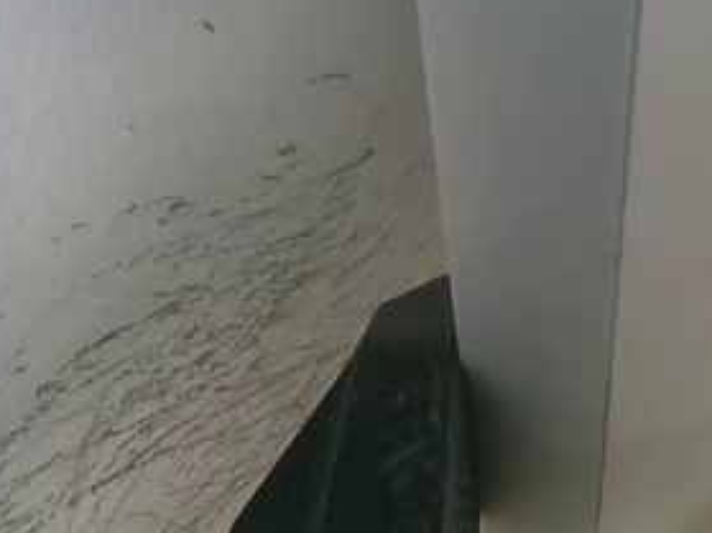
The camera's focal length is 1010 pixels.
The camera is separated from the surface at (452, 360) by 7.3 cm.
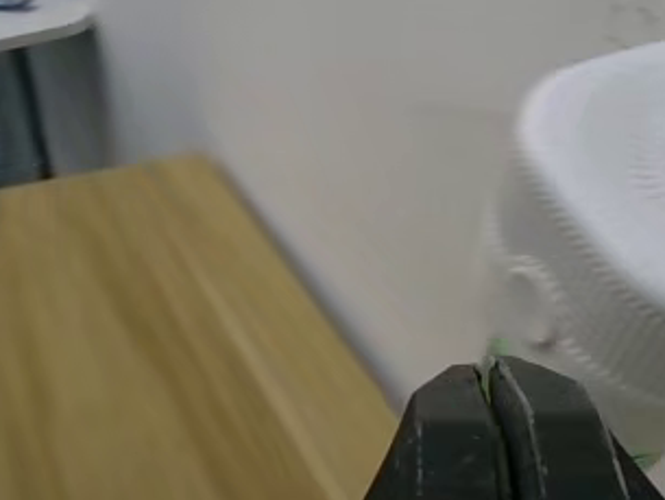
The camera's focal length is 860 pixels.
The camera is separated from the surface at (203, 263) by 57.1 cm.
